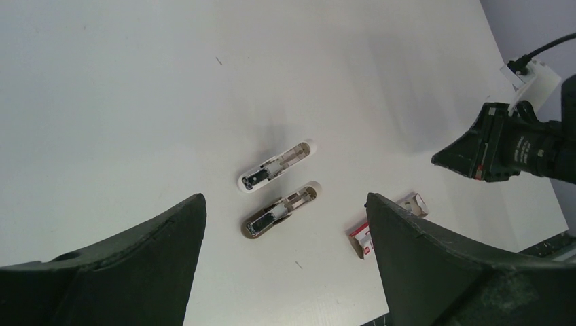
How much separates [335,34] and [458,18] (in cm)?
36.9

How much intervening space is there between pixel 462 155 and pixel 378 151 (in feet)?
0.411

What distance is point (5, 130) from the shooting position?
0.302m

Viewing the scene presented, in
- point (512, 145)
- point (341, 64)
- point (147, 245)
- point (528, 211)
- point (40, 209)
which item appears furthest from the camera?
point (528, 211)

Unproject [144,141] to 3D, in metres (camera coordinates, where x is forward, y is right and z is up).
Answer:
(0.352, -0.176, 0.029)

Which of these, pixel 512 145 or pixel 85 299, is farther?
pixel 512 145

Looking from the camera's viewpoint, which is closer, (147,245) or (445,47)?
(147,245)

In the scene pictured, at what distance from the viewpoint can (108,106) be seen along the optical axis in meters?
0.346

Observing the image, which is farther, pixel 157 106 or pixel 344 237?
pixel 344 237

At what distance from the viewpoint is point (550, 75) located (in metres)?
0.340

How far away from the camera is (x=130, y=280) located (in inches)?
3.06

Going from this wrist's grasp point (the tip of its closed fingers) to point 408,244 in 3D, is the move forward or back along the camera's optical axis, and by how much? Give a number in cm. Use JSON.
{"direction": "back", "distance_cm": 5.2}

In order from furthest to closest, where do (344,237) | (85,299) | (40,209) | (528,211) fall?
(528,211), (344,237), (40,209), (85,299)

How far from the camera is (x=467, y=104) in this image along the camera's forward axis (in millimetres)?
610

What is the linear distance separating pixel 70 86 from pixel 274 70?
0.262 m

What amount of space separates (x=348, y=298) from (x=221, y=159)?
0.256 m

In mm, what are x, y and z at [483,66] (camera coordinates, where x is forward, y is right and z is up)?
(669, 444, 229)

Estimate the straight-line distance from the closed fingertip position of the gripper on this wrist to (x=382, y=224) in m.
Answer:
0.049

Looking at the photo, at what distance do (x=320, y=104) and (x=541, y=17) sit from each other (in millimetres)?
631

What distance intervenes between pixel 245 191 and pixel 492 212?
1.594 ft

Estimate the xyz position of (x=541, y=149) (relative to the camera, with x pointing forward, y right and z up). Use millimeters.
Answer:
(319, 276, 18)

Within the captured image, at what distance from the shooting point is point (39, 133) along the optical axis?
0.313m

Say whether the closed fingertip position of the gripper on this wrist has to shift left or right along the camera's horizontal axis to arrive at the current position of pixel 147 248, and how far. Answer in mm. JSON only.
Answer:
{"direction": "left", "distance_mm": 40}

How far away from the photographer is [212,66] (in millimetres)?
410

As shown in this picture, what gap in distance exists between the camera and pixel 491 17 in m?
0.764

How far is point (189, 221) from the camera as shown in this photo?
12.2 centimetres

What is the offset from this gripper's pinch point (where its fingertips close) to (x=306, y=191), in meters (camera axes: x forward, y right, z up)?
(0.208, 0.021, -0.015)
